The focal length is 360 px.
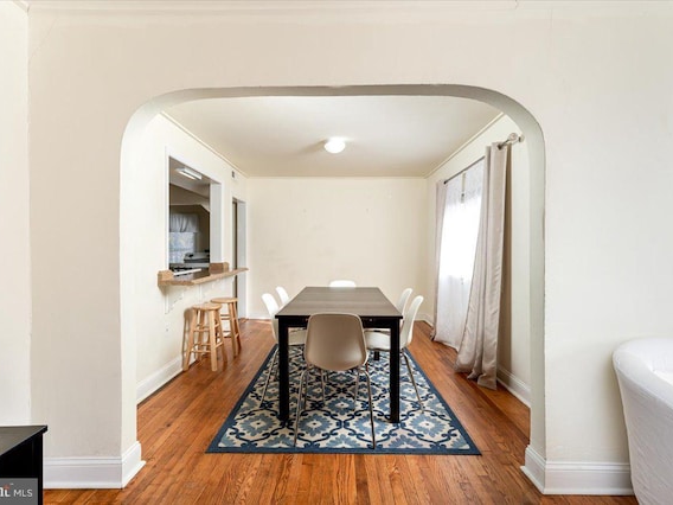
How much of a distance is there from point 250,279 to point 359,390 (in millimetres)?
3587

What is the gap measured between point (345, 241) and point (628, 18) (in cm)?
461

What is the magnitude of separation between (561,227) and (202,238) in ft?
26.1

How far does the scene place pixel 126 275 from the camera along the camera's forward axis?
6.26ft

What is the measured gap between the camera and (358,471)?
6.44ft

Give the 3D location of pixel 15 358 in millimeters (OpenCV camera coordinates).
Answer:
(-1591, 527, 1762)

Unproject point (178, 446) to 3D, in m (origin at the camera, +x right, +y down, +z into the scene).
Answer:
(-0.98, 1.20, 2.21)

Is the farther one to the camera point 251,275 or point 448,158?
point 251,275

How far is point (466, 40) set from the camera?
181 centimetres

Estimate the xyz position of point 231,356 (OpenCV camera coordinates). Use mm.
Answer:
(-1213, 1199, 4113)

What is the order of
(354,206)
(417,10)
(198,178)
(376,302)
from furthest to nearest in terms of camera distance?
1. (354,206)
2. (198,178)
3. (376,302)
4. (417,10)

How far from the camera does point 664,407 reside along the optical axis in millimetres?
1369

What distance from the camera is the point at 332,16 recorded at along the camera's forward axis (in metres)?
1.81

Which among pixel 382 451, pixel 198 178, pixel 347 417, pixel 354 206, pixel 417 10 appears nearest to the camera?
pixel 417 10

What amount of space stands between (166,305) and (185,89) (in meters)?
2.25

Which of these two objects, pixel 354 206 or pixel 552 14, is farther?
pixel 354 206

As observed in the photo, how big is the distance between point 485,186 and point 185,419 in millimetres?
3220

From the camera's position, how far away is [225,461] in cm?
204

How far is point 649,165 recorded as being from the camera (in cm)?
181

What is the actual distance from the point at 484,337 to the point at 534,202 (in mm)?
1787

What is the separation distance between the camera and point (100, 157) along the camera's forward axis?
1845 millimetres

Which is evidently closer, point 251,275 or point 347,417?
point 347,417

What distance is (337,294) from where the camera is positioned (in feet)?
12.2
